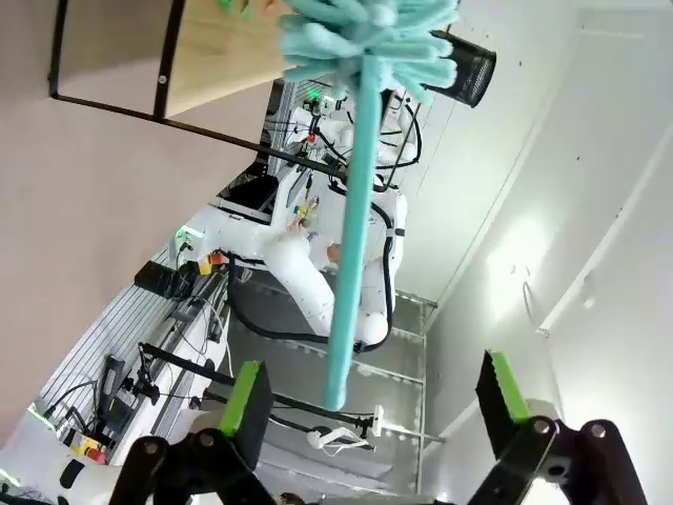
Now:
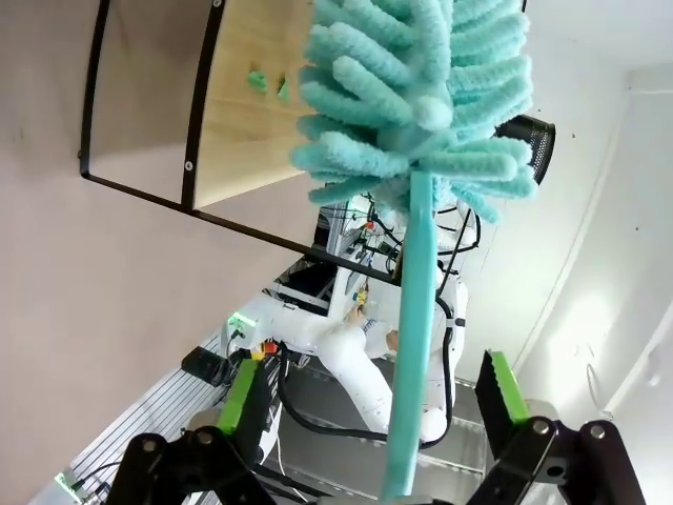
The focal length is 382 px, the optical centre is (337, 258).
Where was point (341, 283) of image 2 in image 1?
[282, 196]
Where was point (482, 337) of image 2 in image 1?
[419, 249]
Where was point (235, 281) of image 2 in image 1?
[186, 192]
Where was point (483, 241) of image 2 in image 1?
[423, 158]
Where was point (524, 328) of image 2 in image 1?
[461, 245]
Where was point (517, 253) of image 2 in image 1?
[457, 171]
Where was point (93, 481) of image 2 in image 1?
[61, 407]
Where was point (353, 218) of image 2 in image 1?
[295, 131]
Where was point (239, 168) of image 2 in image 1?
[205, 81]
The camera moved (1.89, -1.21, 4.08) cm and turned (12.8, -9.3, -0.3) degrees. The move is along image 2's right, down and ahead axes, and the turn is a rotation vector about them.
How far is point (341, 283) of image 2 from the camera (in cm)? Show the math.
Same point in image 1: (282, 196)
Lens distortion: small
Without the rotation = (282, 196) rotated by (-12.8, 9.3, 0.3) degrees = (345, 282)
Parallax in x = 345 − 341 = 4 px, too small to triangulate
Estimated depth ≈ 234.3 cm
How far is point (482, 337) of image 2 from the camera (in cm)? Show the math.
Same point in image 1: (419, 249)
Lens distortion: too large to triangulate
Estimated depth ≈ 395.0 cm
